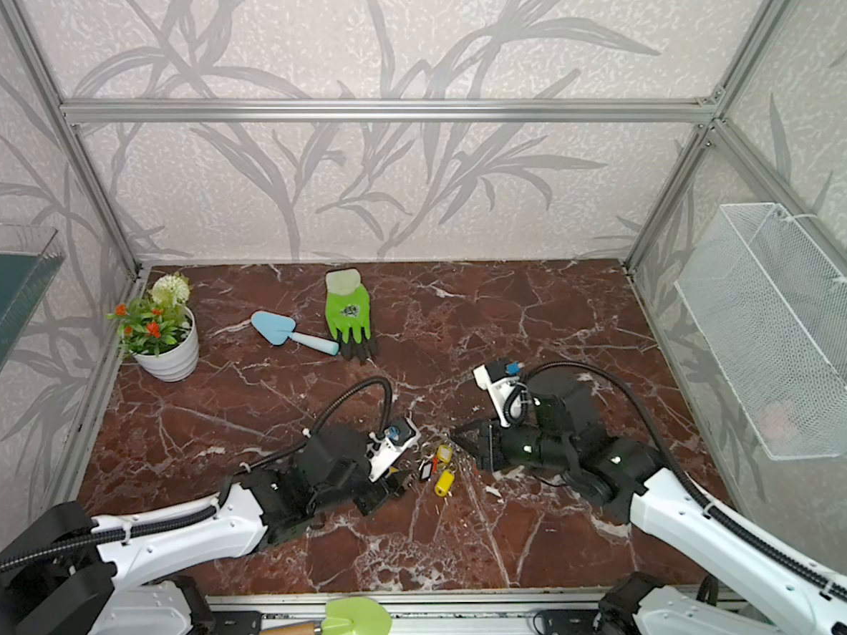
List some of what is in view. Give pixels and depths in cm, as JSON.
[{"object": "green work glove", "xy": [348, 305], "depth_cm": 113.5}, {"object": "green shovel wooden handle", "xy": [351, 627], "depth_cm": 75.2}, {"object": "potted flower plant", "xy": [157, 329], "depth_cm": 91.8}]
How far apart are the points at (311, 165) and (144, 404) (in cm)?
57.1
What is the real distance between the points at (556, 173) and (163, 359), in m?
0.863
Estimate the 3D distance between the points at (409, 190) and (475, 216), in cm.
17.0
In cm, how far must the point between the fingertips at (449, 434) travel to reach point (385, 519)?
19.8
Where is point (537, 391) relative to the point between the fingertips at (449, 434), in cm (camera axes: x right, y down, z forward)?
7.7, -8.9, -16.0
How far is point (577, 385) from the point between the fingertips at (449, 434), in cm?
23.2
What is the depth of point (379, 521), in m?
0.862
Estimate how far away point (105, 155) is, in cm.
104.2
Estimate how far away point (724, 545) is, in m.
0.479
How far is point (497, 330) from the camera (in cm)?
111.4
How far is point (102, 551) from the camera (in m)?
0.444
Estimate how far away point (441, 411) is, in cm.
99.1
